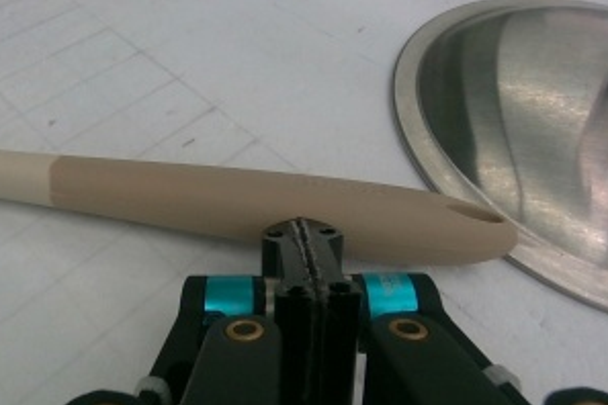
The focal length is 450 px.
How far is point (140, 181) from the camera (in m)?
0.100
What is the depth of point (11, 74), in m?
0.151
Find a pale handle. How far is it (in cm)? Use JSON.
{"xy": [404, 226], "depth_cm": 9.6}
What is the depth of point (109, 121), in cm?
14.1
